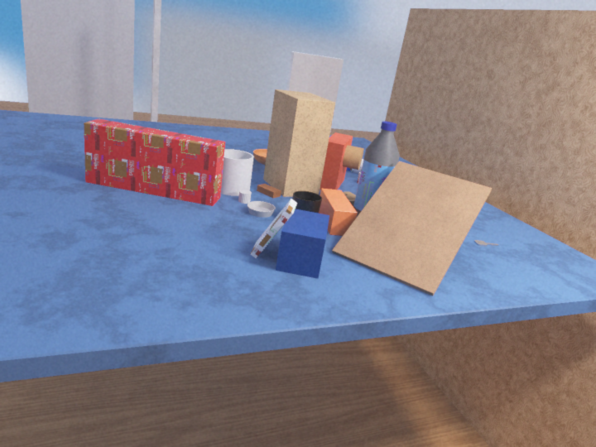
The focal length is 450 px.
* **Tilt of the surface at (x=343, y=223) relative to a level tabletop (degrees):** 90°
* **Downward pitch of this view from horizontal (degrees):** 22°
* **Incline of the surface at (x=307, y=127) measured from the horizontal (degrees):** 90°
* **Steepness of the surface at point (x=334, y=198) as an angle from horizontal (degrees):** 0°
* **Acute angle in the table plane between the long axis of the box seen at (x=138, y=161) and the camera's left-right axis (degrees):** 7°
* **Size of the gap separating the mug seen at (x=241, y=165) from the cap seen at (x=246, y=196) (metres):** 0.020 m
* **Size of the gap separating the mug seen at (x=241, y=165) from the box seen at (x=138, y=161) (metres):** 0.026 m
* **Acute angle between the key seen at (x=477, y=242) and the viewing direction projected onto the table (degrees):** 82°
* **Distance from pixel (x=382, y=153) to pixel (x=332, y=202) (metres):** 0.144 m
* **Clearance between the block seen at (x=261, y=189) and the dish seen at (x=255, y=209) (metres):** 0.069 m
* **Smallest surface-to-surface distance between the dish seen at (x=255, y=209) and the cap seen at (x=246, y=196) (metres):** 0.024 m
